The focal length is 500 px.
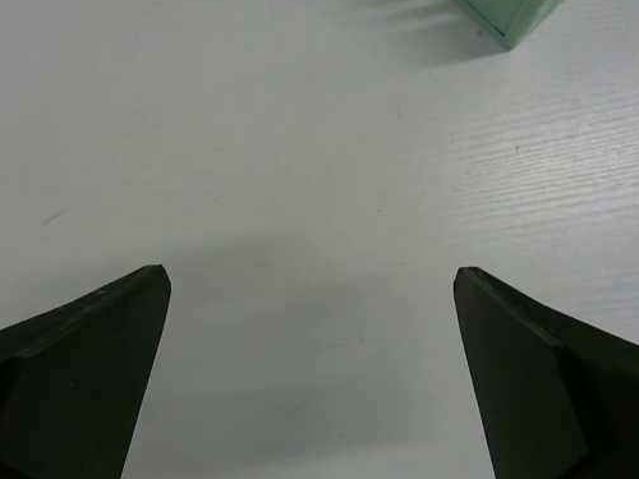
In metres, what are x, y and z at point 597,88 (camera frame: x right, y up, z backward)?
(0.129, 0.070, -0.224)

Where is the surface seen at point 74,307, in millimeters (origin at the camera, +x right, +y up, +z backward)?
(-53, -14, -108)

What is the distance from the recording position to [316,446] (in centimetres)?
24.4

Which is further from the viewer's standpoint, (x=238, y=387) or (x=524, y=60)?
(x=238, y=387)

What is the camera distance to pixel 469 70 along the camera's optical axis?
0.760ft

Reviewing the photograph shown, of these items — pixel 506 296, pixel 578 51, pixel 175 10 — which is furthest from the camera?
pixel 175 10

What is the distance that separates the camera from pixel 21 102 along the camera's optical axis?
265 millimetres

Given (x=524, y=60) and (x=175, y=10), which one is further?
(x=175, y=10)

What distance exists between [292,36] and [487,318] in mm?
180

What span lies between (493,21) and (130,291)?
0.636 ft

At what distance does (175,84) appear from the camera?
25.2cm

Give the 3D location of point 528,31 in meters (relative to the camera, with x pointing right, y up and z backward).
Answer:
(0.092, 0.092, -0.213)

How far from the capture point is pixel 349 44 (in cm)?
23.9

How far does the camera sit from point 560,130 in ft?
0.743

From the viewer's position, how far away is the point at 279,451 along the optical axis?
0.809 feet

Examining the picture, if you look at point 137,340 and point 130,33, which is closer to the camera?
point 137,340

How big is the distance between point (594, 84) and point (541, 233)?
0.073 meters

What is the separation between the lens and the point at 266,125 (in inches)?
9.66

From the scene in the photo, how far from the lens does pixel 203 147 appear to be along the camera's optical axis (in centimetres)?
25.0

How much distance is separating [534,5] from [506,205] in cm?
8.6

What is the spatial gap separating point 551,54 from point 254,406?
22.0cm

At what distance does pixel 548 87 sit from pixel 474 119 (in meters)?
0.037

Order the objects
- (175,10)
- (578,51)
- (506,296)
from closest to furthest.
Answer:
1. (506,296)
2. (578,51)
3. (175,10)
